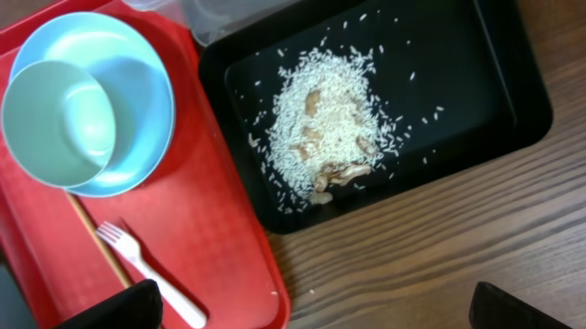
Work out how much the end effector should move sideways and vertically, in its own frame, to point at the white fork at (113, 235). left by 0.229 m; down by 0.137 m
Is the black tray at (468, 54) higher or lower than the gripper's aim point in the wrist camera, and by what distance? up by 0.053 m
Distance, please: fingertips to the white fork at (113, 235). 0.351 m
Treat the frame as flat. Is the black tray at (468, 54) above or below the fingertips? above
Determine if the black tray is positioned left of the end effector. no
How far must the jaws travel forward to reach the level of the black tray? 0.247 m
